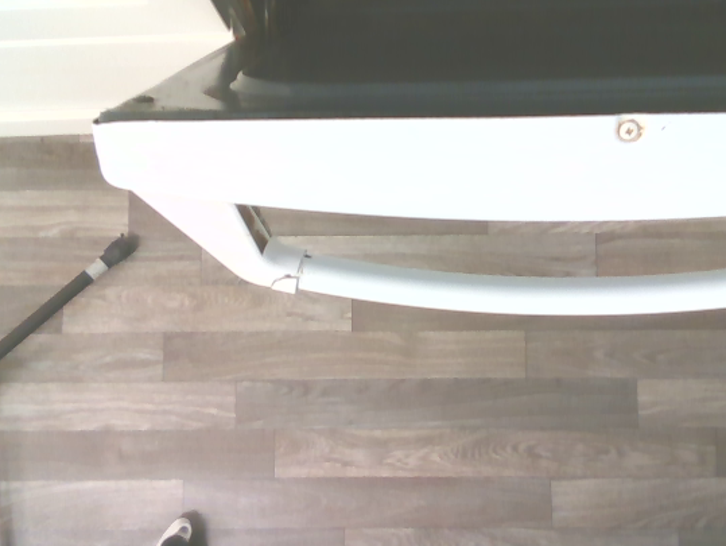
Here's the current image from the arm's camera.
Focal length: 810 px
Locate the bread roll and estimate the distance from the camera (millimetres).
I can't tell, because I don't see any bread roll.
distance the wood-plank floor at pixel (400, 468) and pixel (682, 352)
Measured point to point, the wood-plank floor at pixel (400, 468) and pixel (682, 352) are 377 mm apart.
What's the z-distance of pixel (78, 414) from the camera?
The depth at pixel (78, 414) is 1040 mm.
